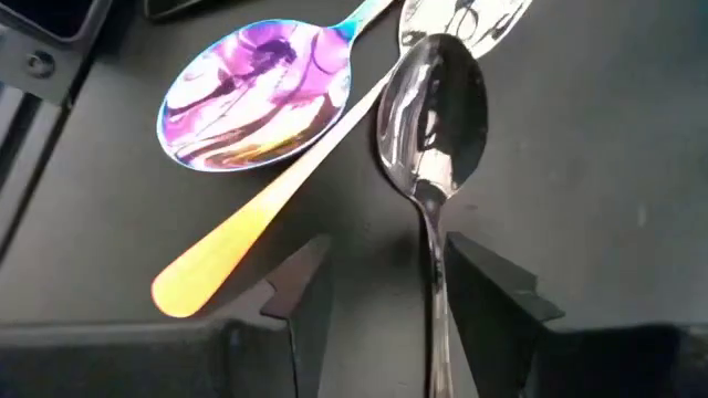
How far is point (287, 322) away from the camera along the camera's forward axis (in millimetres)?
59

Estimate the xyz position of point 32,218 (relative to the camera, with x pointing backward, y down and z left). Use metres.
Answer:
(-0.124, 0.007, 0.113)

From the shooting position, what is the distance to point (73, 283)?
0.126m

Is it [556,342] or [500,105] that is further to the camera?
[500,105]

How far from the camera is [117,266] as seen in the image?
0.127m

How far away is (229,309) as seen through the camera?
0.209 feet

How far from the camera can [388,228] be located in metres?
0.134

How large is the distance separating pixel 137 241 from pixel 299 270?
0.265ft

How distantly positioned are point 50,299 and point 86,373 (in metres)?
0.124

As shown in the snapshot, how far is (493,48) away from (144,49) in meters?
0.130

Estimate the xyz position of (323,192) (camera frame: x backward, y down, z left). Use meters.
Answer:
(-0.132, -0.002, 0.011)

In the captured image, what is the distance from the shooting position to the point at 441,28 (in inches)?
5.17

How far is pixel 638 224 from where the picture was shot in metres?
0.142

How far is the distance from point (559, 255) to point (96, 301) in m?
0.174

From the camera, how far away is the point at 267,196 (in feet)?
0.417

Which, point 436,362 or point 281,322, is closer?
point 281,322

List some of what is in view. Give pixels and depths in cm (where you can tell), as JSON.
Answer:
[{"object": "plain silver spoon", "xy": [435, 105], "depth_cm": 12.6}, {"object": "iridescent purple-teal spoon", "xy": [257, 94]}]

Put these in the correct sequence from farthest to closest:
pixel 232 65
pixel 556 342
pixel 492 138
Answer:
1. pixel 492 138
2. pixel 232 65
3. pixel 556 342
